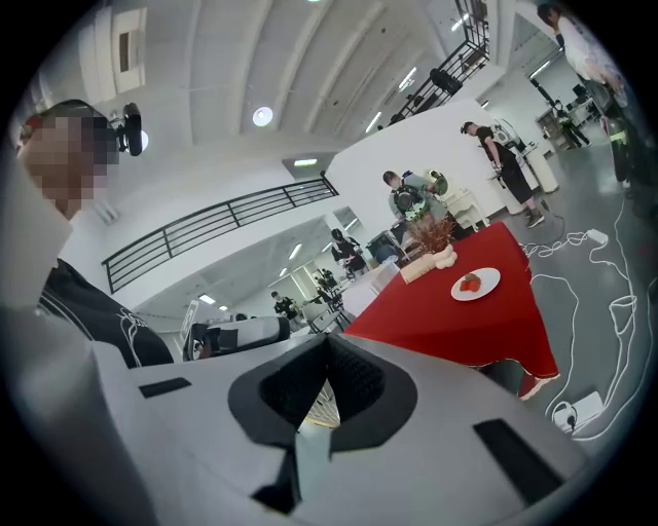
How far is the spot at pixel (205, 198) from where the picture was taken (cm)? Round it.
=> 291 centimeters.
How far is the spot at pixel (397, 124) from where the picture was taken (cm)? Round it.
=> 253 centimeters.
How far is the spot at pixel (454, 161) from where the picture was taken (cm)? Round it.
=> 213 centimeters.
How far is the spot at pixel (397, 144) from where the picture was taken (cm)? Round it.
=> 275 centimeters.
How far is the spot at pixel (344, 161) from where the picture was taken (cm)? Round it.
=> 390 centimeters.
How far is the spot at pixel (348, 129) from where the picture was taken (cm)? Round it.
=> 531 centimeters.
